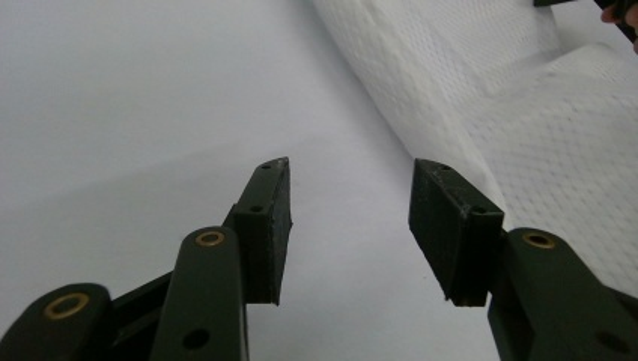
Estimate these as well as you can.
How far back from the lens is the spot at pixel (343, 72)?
Approximately 203mm
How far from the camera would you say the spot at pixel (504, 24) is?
Approximately 301mm
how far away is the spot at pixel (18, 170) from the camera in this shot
Approximately 124mm
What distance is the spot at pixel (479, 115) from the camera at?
Approximately 236mm
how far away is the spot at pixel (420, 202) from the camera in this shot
Approximately 101mm
